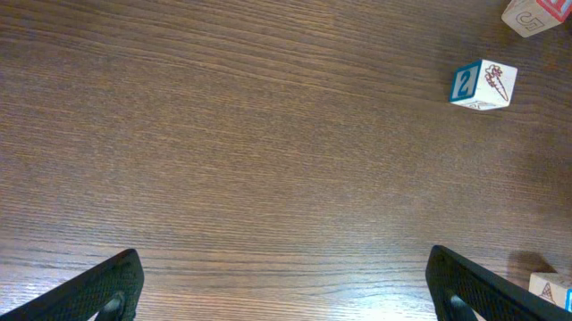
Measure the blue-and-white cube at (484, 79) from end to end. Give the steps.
Actual span ≈ 3.8 cm
Edges: (477, 109), (489, 60)
Span in the image = √((489 − 477)² + (109 − 60)²) = 50 px
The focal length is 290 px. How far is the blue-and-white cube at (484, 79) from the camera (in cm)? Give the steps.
Distance from the camera = focal length × actual span / span in the image = 290 × 3.8 / 50 = 22.0 cm
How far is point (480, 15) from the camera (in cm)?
24.8
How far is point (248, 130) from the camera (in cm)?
22.9
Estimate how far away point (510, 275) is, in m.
0.263
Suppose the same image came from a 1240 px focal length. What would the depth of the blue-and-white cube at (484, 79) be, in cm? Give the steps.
Distance from the camera = focal length × actual span / span in the image = 1240 × 3.8 / 50 = 94.2 cm
